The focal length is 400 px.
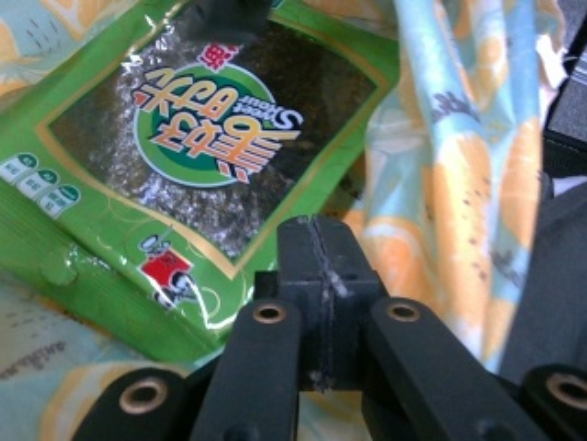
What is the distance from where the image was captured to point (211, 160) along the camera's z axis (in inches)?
5.36

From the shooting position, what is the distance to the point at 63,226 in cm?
12.2

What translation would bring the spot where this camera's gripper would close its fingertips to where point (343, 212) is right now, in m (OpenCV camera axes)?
(0.012, -0.010, 0.027)

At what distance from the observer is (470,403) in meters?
0.051

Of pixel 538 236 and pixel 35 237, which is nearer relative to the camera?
pixel 35 237

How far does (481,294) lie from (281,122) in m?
0.086

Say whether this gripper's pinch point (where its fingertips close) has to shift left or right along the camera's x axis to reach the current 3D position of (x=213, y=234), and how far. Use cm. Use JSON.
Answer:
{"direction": "left", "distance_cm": 3.1}

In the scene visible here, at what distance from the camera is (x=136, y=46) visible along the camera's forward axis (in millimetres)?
150

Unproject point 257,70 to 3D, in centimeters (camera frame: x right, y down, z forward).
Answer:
(-1.4, -5.7, 15.1)

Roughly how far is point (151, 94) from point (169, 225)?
2.06 inches

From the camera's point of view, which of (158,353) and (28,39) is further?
(28,39)

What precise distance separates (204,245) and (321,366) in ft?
0.195

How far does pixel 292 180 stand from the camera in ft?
0.445

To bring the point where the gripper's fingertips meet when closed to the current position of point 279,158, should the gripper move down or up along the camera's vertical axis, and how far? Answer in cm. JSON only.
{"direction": "up", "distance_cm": 2.9}

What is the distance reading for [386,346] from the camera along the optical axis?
0.065 m

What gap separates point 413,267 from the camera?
100 mm

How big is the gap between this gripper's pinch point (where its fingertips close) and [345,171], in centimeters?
3.7

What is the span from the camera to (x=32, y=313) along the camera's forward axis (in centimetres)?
12.8

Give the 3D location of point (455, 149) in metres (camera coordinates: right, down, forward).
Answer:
(0.042, -0.018, 0.104)

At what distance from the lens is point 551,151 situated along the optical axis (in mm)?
333

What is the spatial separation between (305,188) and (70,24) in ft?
0.432

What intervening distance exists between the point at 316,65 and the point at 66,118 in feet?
0.306

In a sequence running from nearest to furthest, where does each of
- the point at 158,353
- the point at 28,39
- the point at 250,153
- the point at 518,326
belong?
the point at 158,353, the point at 250,153, the point at 28,39, the point at 518,326

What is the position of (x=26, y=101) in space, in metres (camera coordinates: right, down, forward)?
(-0.095, -0.042, 0.138)

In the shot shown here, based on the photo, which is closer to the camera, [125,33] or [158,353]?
[158,353]

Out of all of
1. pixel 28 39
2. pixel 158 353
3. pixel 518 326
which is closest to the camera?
pixel 158 353

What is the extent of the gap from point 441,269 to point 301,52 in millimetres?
100
